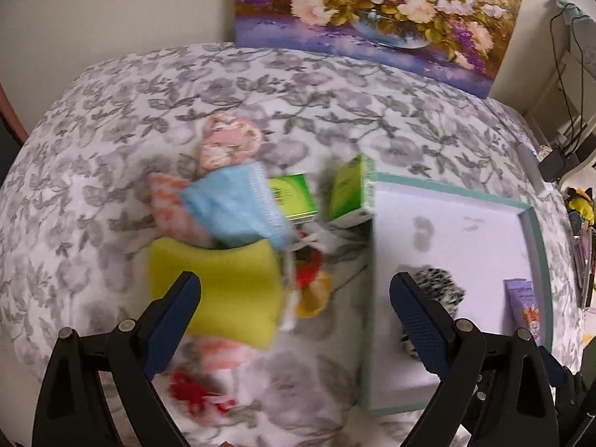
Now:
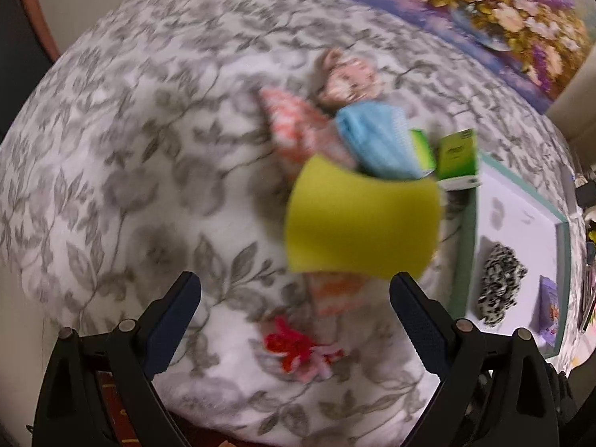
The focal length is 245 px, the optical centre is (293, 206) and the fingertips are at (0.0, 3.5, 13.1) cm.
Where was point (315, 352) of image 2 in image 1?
[206, 401]
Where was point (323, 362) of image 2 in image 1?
[215, 409]
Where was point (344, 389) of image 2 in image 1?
[255, 434]
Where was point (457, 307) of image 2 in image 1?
[365, 355]
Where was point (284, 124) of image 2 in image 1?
[162, 207]
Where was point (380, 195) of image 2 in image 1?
[203, 271]
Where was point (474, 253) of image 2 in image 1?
[377, 294]
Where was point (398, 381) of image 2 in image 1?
[314, 428]
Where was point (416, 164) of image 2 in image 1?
[266, 222]
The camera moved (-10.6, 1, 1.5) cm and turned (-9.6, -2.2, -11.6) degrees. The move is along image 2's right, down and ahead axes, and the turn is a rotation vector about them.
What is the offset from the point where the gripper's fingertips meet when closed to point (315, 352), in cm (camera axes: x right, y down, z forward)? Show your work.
Same point in image 1: (206, 401)
Lens distortion: too large to triangulate
Depth by eye ≈ 15.1 cm
Right of the camera ≈ 1.5 cm
Down from the camera ≈ 10.3 cm
Offset = (right, down, depth) − fingertips = (1.5, 10.3, 15.1) − (0.0, 3.5, 13.1) = (1.5, 6.8, 2.0) cm
Would the fingertips close on that exact spot? no
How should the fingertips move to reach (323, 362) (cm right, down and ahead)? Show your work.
Same point in image 1: (215, 409)
Lens distortion: too large to triangulate
Depth by eye ≈ 14.6 cm
Right of the camera ≈ 2.1 cm
Down from the camera ≈ 10.9 cm
Offset = (right, down, depth) − fingertips = (2.1, 10.9, 14.6) − (0.0, 3.5, 13.1) = (2.1, 7.4, 1.5) cm
Would the fingertips close on that exact spot? no
